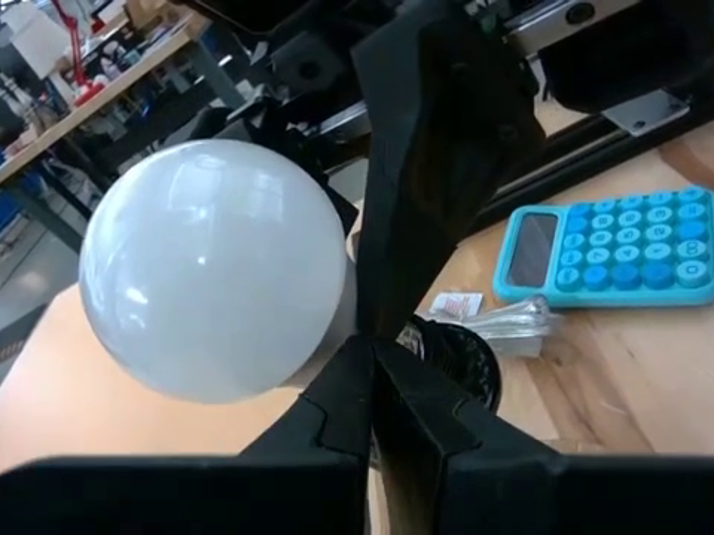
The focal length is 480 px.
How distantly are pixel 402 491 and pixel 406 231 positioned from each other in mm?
65

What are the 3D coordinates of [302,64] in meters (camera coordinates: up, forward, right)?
(0.073, 0.172, -0.020)

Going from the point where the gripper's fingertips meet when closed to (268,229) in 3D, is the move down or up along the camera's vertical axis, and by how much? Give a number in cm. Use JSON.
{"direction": "up", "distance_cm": 2.8}

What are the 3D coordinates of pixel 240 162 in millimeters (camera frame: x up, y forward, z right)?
(22, 101, -25)

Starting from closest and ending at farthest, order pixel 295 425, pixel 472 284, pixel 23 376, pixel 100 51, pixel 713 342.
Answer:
pixel 295 425 → pixel 713 342 → pixel 472 284 → pixel 23 376 → pixel 100 51

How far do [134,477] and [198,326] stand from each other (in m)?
0.06

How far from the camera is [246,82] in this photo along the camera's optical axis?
2280 mm

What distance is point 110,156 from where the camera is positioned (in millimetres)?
2757

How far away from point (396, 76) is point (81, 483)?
4.70 inches

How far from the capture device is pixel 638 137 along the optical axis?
1.496ft

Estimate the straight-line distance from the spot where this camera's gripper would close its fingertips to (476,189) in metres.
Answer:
0.07

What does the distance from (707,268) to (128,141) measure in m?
2.92

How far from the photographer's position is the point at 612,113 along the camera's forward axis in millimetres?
490

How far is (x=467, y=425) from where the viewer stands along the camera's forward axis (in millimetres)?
66

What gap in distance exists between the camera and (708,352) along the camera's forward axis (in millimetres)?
314

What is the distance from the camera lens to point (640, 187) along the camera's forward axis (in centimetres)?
43.9

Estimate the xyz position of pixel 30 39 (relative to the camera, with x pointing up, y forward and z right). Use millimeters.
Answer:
(1024, 2052, -1463)

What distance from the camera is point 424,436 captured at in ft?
0.22

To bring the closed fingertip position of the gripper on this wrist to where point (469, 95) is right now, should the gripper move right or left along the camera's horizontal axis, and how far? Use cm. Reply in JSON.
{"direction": "right", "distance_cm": 2.9}

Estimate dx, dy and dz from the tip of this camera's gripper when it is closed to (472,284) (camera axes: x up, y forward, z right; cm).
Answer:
(0.4, 34.8, 10.4)

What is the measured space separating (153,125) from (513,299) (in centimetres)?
268.5

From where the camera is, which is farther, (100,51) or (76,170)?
(76,170)

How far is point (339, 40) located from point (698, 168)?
0.39 meters

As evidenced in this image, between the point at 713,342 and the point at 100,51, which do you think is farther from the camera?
the point at 100,51

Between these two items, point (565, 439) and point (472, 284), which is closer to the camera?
point (565, 439)

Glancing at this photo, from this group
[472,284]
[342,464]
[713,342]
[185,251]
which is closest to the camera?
[342,464]

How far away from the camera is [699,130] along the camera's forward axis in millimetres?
451
